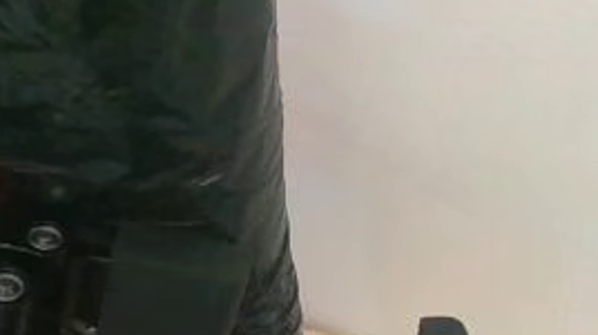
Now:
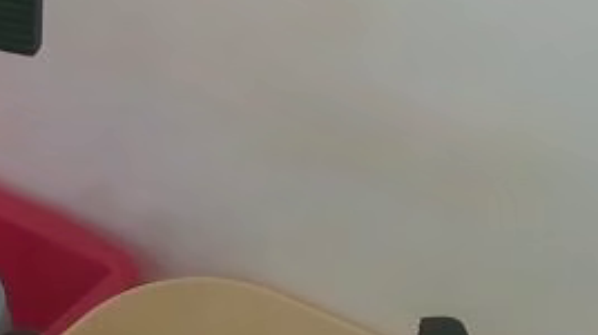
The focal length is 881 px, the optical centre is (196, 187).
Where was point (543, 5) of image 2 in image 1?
out of view
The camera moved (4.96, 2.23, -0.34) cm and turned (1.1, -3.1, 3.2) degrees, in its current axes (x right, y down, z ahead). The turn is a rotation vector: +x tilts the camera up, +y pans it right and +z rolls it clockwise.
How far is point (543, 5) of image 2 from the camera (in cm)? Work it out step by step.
In image 1: out of view, so can't triangulate
Estimated depth ≈ 22.9 cm
